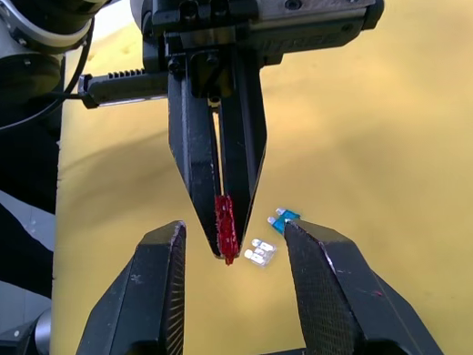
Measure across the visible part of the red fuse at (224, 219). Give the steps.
Real span ≈ 2.0 cm
Opposite edges: (221, 196), (230, 263)
Span in the image = √((230 − 221)² + (263 − 196)²) = 68 px
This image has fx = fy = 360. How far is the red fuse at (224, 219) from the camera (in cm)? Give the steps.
Distance from the camera = focal length × real span ÷ span in the image = 360 × 2.0 ÷ 68 = 10.6 cm
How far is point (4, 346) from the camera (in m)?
0.489
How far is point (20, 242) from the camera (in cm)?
82.3
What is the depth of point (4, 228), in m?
0.786
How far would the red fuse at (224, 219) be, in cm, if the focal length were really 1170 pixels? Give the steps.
Distance from the camera = focal length × real span ÷ span in the image = 1170 × 2.0 ÷ 68 = 34.4 cm
